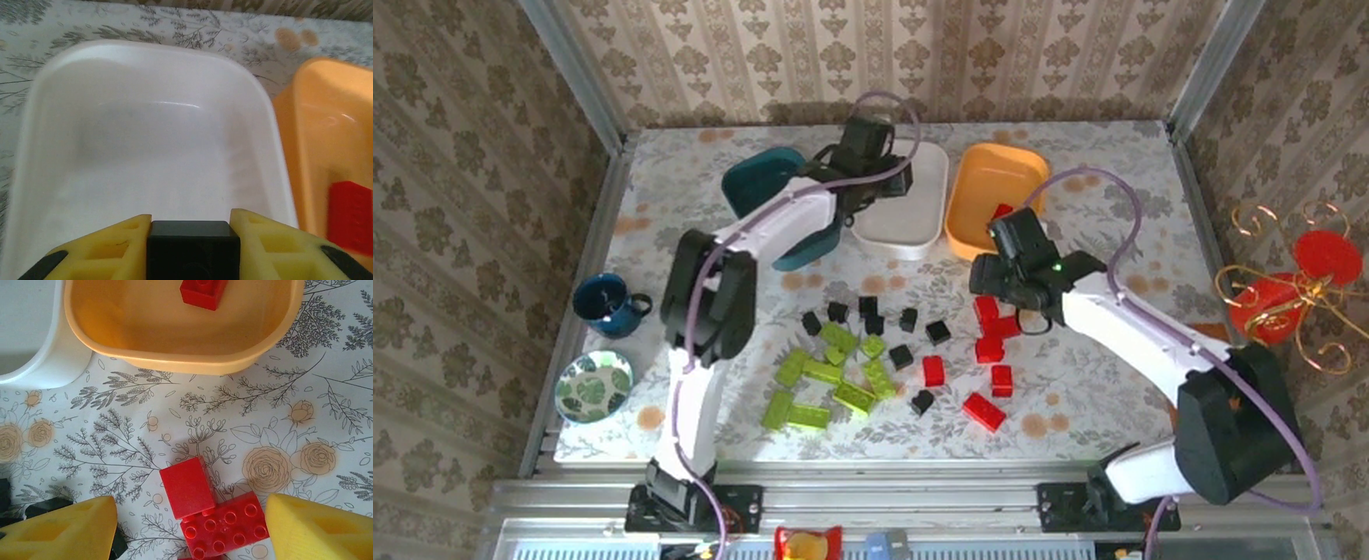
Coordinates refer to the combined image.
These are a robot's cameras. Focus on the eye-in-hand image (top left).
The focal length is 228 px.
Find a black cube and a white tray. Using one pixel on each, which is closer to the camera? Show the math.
Black cube: pixel (192, 248), depth ≈ 7.0 cm
White tray: pixel (156, 145), depth ≈ 20.4 cm
Comparison: 7.0 < 20.4
Closer to the camera: black cube
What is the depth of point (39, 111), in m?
0.131
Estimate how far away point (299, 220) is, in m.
0.159
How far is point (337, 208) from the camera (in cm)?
22.3
